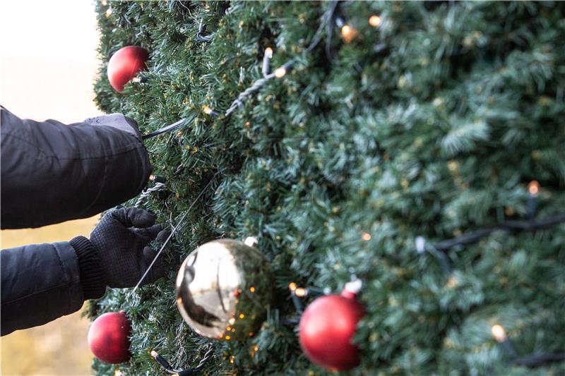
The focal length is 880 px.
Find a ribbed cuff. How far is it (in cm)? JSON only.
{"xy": [89, 268], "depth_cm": 137.0}
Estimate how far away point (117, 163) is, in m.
1.221
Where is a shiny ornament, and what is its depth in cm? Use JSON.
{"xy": [224, 289], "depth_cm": 109.0}
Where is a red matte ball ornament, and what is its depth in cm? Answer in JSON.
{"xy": [332, 331], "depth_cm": 98.7}
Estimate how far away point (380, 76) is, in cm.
102.0
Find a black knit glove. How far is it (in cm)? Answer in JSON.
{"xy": [119, 251], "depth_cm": 135.7}
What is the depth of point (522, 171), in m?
0.948
